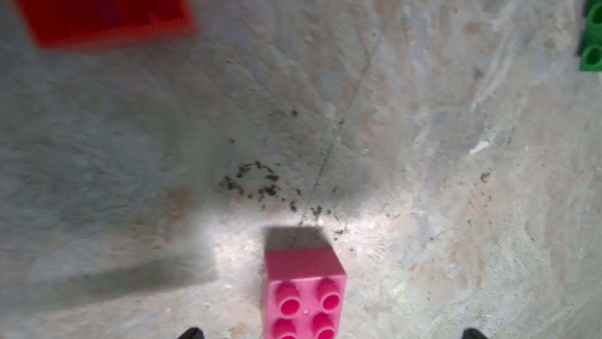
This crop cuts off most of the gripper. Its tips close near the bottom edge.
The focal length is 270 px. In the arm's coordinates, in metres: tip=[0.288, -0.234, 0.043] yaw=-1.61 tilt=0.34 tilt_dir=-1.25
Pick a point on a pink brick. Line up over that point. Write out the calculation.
Pink brick: at (305, 304)
Going straight down, the gripper lands at: (321, 307)
Error right in the image ~ -0.006 m
Error up in the image ~ 0.000 m
Image right, in the arm's axes = (cos(yaw), sin(yaw)) = (cos(-1.61), sin(-1.61)) = (-0.039, -0.999)
Image up, in the arm's axes = (-sin(yaw), cos(yaw)) = (0.999, -0.039)
Move = error right * image right + error up * image up = -0.006 * (-0.039, -0.999) + 0.000 * (0.999, -0.039) = (0.000, 0.006) m
New position = tip + move = (0.288, -0.234) + (0.000, 0.006) = (0.288, -0.228) m
Distance to move = sqrt(0.000**2 + 0.006**2) = 0.006 m
Lined up to begin with (within 0.02 m)? 0.006 < 0.02, so yes
